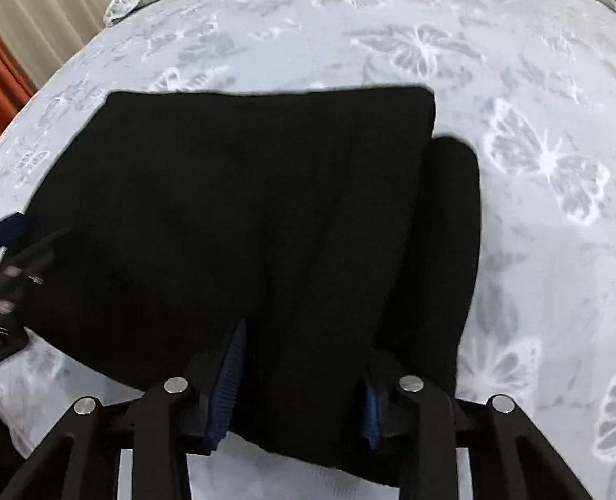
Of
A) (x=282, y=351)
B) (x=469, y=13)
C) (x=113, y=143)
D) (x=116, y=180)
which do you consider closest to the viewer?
(x=282, y=351)

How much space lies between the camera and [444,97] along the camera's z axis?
0.710 feet

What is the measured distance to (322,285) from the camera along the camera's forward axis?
11.1 cm

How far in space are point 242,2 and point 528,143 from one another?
0.531 m

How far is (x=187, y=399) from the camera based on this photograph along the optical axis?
7.0cm

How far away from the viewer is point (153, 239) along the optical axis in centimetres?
14.6

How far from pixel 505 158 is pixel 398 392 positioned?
0.599 feet

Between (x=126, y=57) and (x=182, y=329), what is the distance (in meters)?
0.554

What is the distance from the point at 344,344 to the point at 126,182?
15.9 cm

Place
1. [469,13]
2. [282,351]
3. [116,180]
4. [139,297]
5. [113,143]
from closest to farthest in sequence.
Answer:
1. [282,351]
2. [139,297]
3. [116,180]
4. [113,143]
5. [469,13]

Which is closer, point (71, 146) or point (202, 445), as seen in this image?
point (202, 445)

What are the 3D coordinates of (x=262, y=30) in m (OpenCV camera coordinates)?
(-0.056, -0.287, 0.338)

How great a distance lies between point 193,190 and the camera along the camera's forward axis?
0.156 m

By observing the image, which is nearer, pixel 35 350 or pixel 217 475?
pixel 217 475

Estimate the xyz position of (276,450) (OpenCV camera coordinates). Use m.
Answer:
(-0.011, 0.074, 0.100)

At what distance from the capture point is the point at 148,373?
126mm

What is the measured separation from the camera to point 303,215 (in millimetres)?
135

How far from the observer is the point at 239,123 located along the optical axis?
0.175 metres

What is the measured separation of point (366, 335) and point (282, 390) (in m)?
0.034

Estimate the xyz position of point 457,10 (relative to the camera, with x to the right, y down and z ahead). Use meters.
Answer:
(0.215, -0.334, 0.311)

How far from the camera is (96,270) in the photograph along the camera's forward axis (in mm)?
140

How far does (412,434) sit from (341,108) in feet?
0.486

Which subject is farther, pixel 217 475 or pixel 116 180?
pixel 116 180
